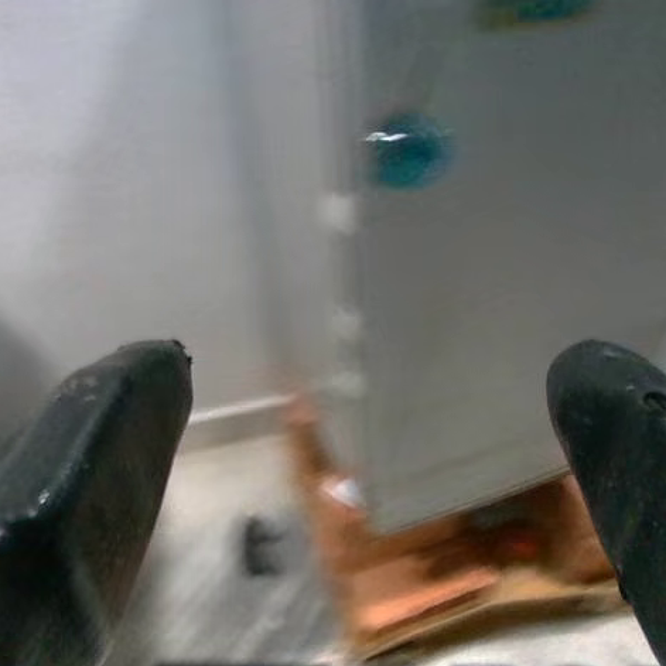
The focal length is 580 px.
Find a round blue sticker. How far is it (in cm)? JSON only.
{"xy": [406, 150], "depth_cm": 47.0}
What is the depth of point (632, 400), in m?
0.076
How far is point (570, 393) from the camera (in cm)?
9.3
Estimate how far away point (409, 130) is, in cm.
46.3
